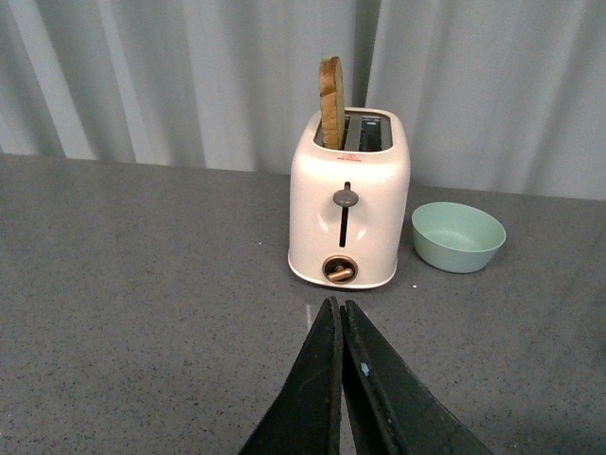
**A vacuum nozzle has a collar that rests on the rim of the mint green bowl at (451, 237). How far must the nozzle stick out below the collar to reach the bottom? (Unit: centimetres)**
4 cm

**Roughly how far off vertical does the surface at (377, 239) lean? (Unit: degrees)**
1 deg

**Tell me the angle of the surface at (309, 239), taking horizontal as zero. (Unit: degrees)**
88 deg

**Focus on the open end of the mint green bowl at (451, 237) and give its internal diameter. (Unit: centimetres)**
12 cm

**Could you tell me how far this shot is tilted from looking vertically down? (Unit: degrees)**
58 deg

